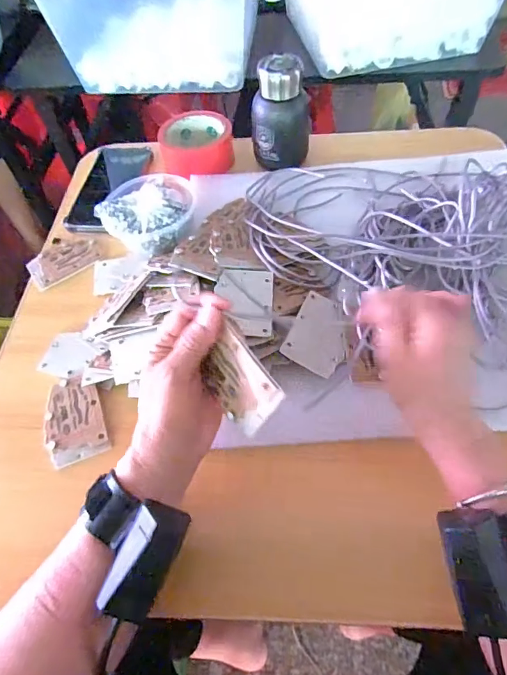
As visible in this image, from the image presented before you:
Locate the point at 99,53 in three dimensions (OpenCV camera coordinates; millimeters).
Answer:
(-238, -439, 685)

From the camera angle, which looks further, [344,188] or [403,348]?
[344,188]

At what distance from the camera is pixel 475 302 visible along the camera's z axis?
424 millimetres

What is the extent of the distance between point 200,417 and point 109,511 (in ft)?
0.29

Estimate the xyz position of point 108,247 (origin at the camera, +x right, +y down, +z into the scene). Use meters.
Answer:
(-0.177, -0.110, 0.542)

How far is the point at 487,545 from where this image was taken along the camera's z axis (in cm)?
25.8

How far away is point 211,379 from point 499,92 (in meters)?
2.16

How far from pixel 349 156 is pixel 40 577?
0.59m

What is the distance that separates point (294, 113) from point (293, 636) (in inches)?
37.66

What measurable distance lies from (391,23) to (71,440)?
699 mm

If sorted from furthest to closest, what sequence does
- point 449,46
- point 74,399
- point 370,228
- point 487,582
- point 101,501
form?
point 449,46, point 370,228, point 74,399, point 101,501, point 487,582

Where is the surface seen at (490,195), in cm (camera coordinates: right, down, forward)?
(24.6, -14.7, 46.0)

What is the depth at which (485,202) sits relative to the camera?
45.5cm

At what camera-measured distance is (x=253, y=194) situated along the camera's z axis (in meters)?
0.56

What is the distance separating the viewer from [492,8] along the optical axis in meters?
0.64

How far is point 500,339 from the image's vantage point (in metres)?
0.41

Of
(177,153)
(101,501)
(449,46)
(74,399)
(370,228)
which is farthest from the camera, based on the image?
(449,46)

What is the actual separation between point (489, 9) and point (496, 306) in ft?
1.65

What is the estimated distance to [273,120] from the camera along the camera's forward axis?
0.55m

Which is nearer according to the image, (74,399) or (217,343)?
(217,343)

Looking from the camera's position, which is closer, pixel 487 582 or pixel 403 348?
pixel 487 582

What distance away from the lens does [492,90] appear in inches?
73.91

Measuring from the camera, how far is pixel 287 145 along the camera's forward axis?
1.871 ft
